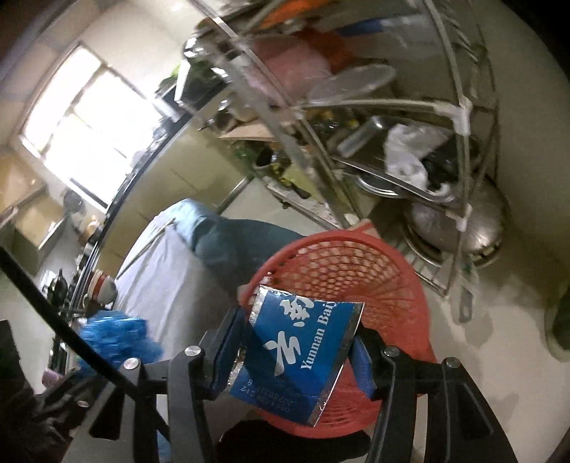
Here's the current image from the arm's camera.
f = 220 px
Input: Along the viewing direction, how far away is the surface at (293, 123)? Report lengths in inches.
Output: 16.2
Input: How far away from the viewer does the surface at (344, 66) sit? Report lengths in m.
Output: 0.387
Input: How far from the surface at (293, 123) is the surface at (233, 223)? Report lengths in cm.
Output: 25.4
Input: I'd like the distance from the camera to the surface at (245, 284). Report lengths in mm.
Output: 383
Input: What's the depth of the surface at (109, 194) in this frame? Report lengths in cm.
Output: 165.2
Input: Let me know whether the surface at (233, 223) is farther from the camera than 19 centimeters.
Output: yep
